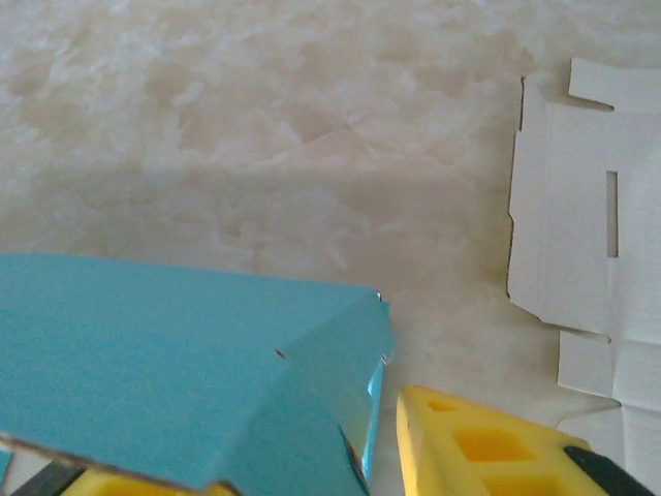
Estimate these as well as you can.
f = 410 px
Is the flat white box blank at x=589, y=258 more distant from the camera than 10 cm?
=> Yes
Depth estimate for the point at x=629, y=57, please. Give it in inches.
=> 9.6 in.
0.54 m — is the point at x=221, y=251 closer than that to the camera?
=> Yes
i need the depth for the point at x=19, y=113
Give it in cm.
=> Estimated at 32.5 cm.
